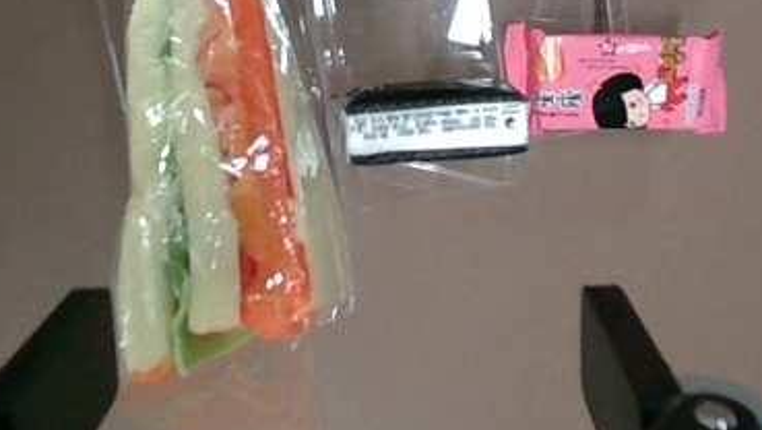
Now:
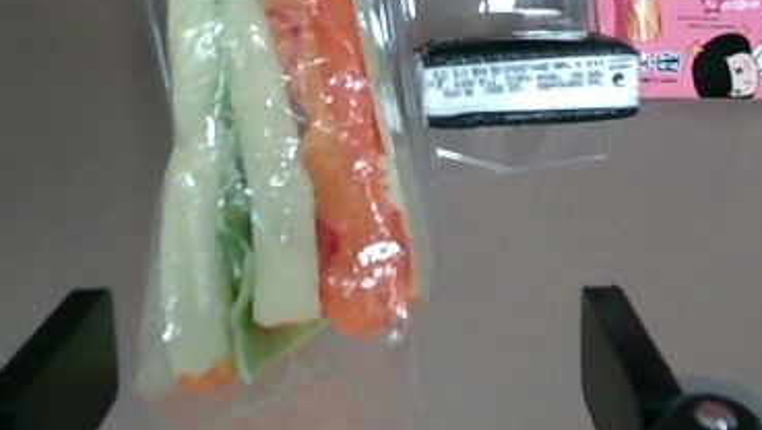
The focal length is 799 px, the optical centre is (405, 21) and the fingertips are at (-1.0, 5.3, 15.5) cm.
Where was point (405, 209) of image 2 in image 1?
[311, 240]
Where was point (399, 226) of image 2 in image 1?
[303, 255]
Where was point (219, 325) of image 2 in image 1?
[163, 334]
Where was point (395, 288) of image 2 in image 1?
[298, 304]
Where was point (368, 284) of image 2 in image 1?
[278, 301]
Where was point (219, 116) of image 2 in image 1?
[166, 170]
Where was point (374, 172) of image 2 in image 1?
[286, 213]
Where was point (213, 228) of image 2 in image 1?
[160, 259]
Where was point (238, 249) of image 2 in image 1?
[178, 274]
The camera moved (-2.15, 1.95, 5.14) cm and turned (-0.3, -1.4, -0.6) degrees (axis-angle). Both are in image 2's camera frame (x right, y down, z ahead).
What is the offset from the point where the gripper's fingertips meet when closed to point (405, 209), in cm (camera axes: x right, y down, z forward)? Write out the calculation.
In image 1: (311, 240)
Lens distortion: small
Without the rotation = (311, 240) rotated by (0.3, 1.4, 0.6) degrees = (329, 234)
Disparity in x = 329 − 405 = -76 px
Pixels from centre = 329 − 405 = -76 px
Depth = (focal length × move right − pixels from centre × move ahead) / disparity = (799 × (-2.15) − (-76) × 5.14) / (-76) = (-1717.85 − (-390.64)) / (-76) = -1327.21 / (-76) = 17.5 cm
Right of the camera = (x − centre x) × depth / focal length = (405 − 405) × 17.5 / 799 = 0.0 cm
Down from the camera = (y − centre y) × depth / focal length = (209 − 21) × 17.5 / 799 = 4.1 cm
Offset = (right, down, depth) − fingertips = (0.0, 4.1, 17.5) − (-1.0, 5.3, 15.5) = (1.0, -1.2, 2.0) cm
Between the fingers? no
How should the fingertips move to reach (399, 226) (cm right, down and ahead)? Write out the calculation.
In image 1: (303, 255)
Lens distortion: small
Without the rotation = (303, 255) rotated by (0.3, 1.4, 0.6) degrees = (321, 249)
Disparity in x = 321 − 399 = -78 px
Pixels from centre = 321 − 405 = -84 px
Depth = (focal length × move right − pixels from centre × move ahead) / disparity = (799 × (-2.15) − (-84) × 5.14) / (-78) = (-1717.85 − (-431.76)) / (-78) = -1286.09 / (-78) = 16.5 cm
Right of the camera = (x − centre x) × depth / focal length = (399 − 405) × 16.5 / 799 = -0.1 cm
Down from the camera = (y − centre y) × depth / focal length = (226 − 21) × 16.5 / 799 = 4.2 cm
Offset = (right, down, depth) − fingertips = (-0.1, 4.2, 16.5) − (-1.0, 5.3, 15.5) = (0.9, -1.1, 1.0) cm
Between the fingers? maybe
